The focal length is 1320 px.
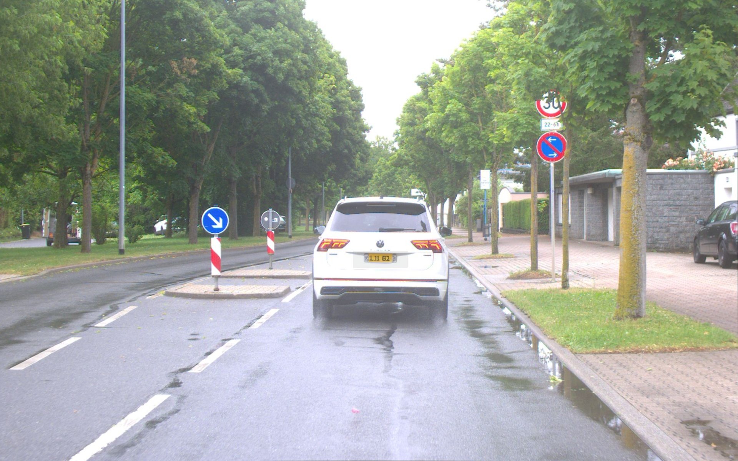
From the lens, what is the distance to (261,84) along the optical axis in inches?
1898

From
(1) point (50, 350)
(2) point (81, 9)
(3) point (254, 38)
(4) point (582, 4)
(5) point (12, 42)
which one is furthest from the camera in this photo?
(3) point (254, 38)

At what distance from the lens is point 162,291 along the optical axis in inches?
868

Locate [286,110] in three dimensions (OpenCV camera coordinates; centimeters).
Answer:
(-316, -452, 5196)

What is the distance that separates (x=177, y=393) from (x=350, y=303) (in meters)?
6.07

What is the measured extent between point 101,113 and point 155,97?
2438 millimetres

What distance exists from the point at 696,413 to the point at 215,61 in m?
33.8

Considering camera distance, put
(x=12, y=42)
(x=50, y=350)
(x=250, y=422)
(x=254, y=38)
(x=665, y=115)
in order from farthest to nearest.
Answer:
(x=254, y=38)
(x=12, y=42)
(x=665, y=115)
(x=50, y=350)
(x=250, y=422)

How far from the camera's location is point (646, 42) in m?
15.0

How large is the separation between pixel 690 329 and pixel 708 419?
512 centimetres

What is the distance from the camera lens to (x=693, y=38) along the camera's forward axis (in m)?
15.6

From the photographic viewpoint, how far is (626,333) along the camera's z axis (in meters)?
13.9

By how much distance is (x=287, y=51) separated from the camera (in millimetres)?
49286

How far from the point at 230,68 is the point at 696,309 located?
87.6 ft

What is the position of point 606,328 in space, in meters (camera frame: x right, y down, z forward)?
(2.63, 1.12, 14.44)

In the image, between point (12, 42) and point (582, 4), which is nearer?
point (582, 4)

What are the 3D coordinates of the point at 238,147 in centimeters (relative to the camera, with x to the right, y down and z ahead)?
(-601, -367, 6176)

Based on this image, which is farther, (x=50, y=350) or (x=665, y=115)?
(x=665, y=115)

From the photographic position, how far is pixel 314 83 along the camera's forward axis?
51.0 m

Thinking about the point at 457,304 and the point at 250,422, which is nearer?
the point at 250,422

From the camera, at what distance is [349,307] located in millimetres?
16735

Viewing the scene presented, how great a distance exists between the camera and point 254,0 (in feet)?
164

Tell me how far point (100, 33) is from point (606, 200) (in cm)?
2391
